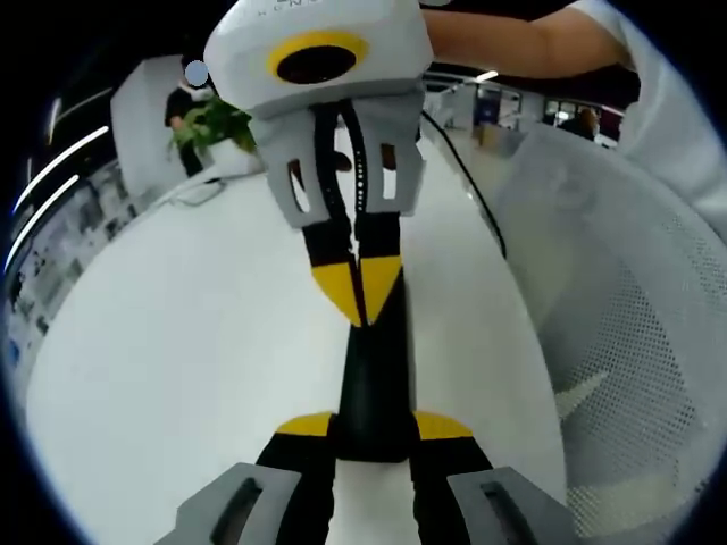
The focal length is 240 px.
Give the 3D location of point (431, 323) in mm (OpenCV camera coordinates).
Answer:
(40, 21, 174)

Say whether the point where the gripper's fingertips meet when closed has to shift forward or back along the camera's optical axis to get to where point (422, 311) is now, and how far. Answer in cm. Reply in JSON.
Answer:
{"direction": "forward", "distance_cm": 5.8}

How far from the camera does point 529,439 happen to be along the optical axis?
4.08 inches

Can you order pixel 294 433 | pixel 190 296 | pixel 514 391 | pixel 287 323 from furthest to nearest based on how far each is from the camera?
pixel 190 296, pixel 287 323, pixel 514 391, pixel 294 433

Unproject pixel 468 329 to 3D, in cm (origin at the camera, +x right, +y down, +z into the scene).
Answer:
(6.8, 2.6, 16.7)

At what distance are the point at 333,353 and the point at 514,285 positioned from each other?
16.9cm

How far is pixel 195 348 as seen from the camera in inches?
6.32

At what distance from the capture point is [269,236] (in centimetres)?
27.9

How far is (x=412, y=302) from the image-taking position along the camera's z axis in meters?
0.189

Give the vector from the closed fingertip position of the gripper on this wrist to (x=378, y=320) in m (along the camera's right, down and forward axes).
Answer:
(0.004, -0.032, 0.040)

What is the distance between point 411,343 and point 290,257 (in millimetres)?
158

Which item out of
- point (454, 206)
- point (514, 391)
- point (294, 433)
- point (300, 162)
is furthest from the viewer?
point (454, 206)

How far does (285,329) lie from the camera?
0.175m

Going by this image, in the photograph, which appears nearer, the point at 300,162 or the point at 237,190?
the point at 300,162

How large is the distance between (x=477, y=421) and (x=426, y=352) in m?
0.058

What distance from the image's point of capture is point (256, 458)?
4.13 inches

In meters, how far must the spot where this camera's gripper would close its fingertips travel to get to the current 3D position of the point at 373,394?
0.006

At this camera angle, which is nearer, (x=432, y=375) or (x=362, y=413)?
(x=362, y=413)

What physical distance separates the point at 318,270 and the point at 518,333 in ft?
0.495

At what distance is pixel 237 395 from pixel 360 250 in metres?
0.126

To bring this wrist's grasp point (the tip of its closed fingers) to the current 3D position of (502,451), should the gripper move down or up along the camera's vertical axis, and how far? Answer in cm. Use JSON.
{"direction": "down", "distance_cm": 4.0}

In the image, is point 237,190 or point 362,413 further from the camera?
point 237,190

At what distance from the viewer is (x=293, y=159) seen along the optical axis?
101mm

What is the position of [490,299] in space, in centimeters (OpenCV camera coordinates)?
(9.6, 0.4, 18.7)

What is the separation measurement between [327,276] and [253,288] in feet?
0.384

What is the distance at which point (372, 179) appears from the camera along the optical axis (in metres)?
0.110

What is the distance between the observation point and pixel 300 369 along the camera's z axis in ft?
0.493
